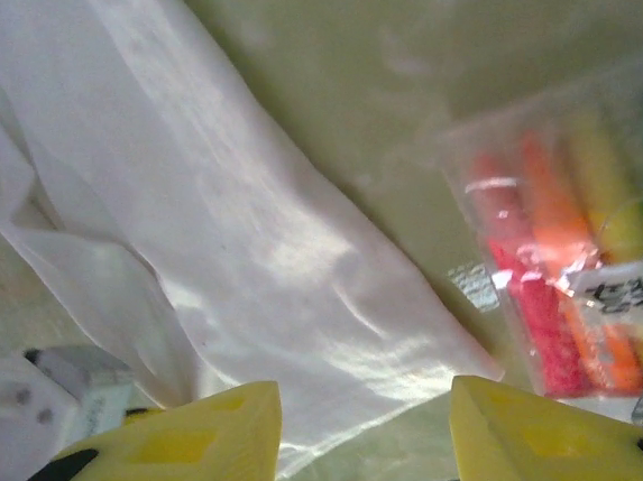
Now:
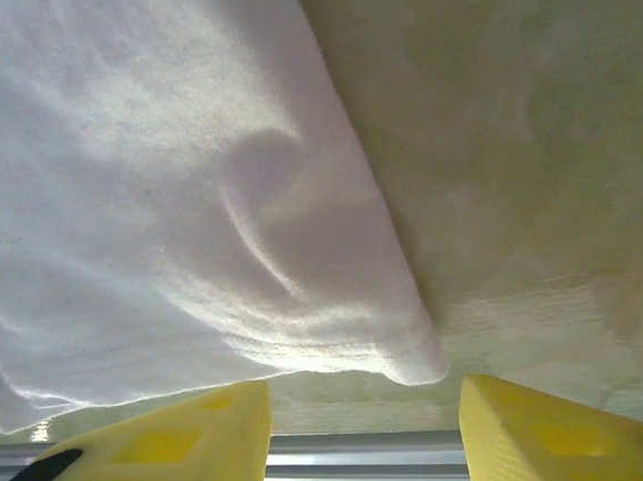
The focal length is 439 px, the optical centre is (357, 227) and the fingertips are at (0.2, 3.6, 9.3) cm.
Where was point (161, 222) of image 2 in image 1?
[315, 315]
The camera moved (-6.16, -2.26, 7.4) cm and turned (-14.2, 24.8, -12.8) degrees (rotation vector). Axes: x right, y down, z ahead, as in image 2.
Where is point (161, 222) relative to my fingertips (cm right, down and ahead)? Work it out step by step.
Same point in image 1: (315, 315)
Lens distortion: small
Without the rotation = (315, 315) rotated by (14.2, -24.8, 12.8) degrees = (95, 172)
Parallax in x = 95 - 161 = -66 px
Pixels from centre = 95 - 357 = -262 px
Depth = (focal length * move right - pixels from centre * move ahead) / parallax = (439 * (-6.16) - (-262) * 7.4) / (-66) = (-2704.24 - (-1938.8)) / (-66) = -765.44 / (-66) = 11.6 cm
Right of the camera = (x - centre x) * depth / focal length = (161 - 357) * 11.6 / 439 = -5.2 cm
Down from the camera = (y - centre y) * depth / focal length = (222 - 227) * 11.6 / 439 = -0.1 cm
From the fingertips = (right, down, depth) - fingertips = (-5.2, -0.1, 11.6) - (0.2, 3.6, 9.3) = (-5.4, -3.7, 2.3) cm
Would closing now pinch that exact spot? no
